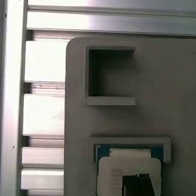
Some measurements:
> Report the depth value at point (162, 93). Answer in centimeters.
19.9
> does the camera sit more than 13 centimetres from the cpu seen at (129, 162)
Yes.
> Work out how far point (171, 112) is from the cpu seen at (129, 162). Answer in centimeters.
4.8
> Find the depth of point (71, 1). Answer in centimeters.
20.5
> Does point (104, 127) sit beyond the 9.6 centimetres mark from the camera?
Yes.
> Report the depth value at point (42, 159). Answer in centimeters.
21.1
